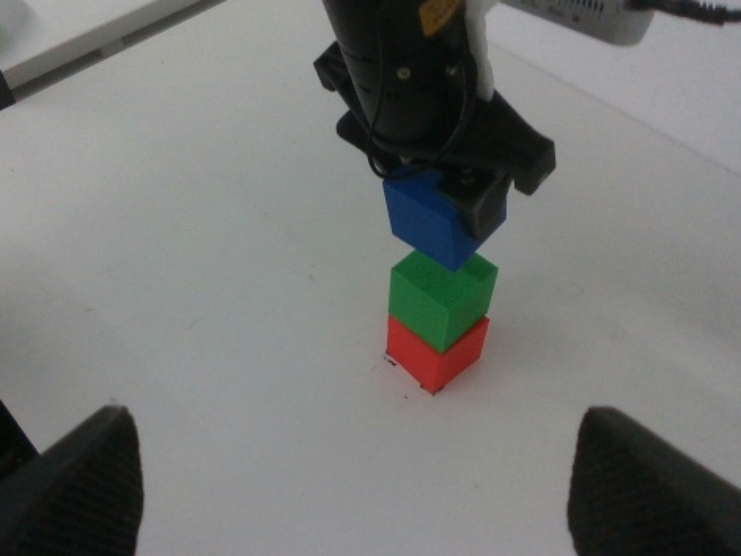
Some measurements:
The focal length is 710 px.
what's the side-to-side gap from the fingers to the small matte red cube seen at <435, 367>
7.2 centimeters right, approximately.
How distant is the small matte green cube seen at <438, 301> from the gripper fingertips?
About 32.6 centimeters.
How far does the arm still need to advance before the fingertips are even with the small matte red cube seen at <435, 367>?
Looks like 33.6 centimeters.
